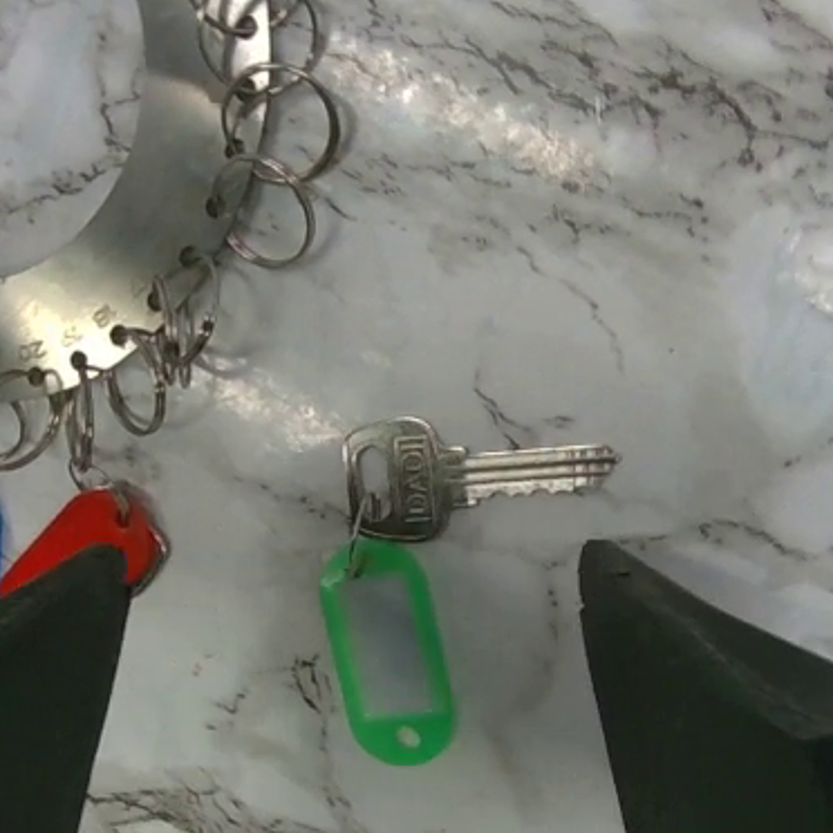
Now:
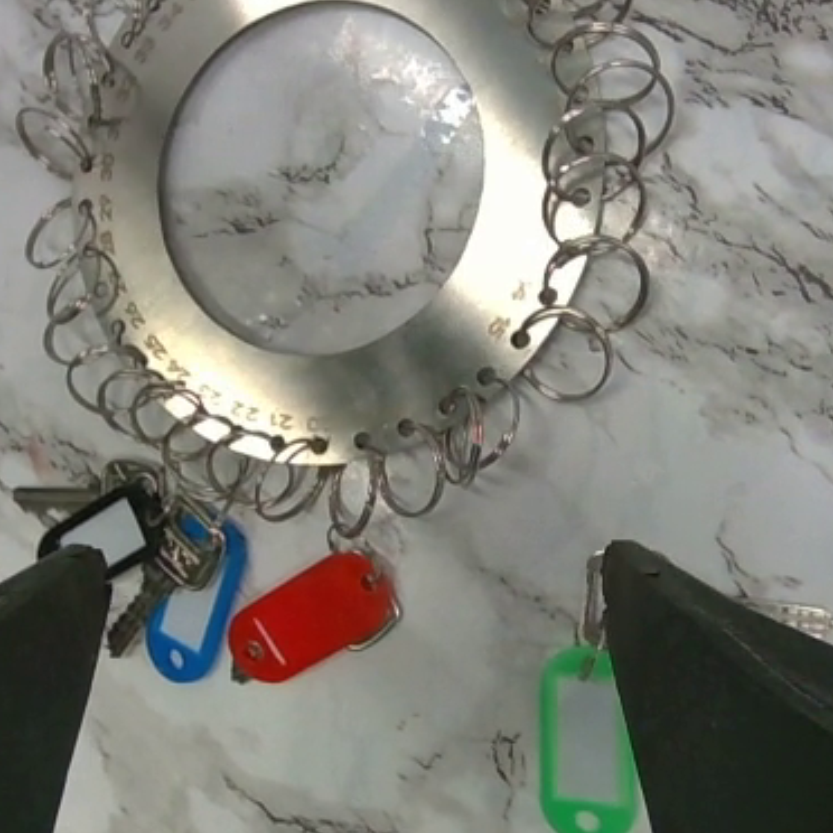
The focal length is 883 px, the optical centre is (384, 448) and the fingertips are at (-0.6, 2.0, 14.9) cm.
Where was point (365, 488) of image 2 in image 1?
[95, 413]
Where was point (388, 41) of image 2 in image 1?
out of view
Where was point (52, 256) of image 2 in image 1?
out of view
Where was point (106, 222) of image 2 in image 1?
out of view
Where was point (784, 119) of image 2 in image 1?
out of view
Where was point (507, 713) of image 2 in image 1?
[299, 634]
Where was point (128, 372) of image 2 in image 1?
out of view
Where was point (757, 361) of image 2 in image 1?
[477, 175]
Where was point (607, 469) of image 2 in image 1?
[343, 335]
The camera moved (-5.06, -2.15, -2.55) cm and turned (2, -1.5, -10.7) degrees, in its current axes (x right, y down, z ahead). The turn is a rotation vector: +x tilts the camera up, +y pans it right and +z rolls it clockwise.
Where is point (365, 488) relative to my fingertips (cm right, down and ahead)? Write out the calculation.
In image 1: (95, 413)
Lens distortion: small
Corrected for the turn = (95, 413) rotated by (-2, 1.5, 10.7) degrees = (129, 393)
Disparity in x = 129 - 365 = -236 px
Pixels from centre = 129 - 384 = -255 px
Depth = (focal length · move right - pixels from centre · move ahead) / disparity = (883 · (-5.06) - (-255) · (-2.55)) / (-236) = (-4467.98 - 650.25) / (-236) = -5118.23 / (-236) = 21.7 cm
Right of the camera = (x - centre x) · depth / focal length = (365 - 384) · 21.7 / 883 = -0.5 cm
Down from the camera = (y - centre y) · depth / focal length = (488 - 448) · 21.7 / 883 = 1.0 cm
From the fingertips = (right, down, depth) - fingertips = (-0.5, 1.0, 21.7) - (-0.6, 2.0, 14.9) = (0.1, -1.0, 6.8) cm
Between the fingers? no
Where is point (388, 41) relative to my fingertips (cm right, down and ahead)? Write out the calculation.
In image 1: out of view, so can't triangulate
Depth ≈ 21.1 cm
Right of the camera = (x - centre x) · depth / focal length = (388 - 384) · 21.1 / 883 = 0.1 cm
Down from the camera = (y - centre y) · depth / focal length = (41 - 448) · 21.1 / 883 = -9.7 cm
From the fingertips = (right, down, depth) - fingertips = (0.1, -9.7, 21.1) - (-0.6, 2.0, 14.9) = (0.7, -11.7, 6.2) cm
Between the fingers? no
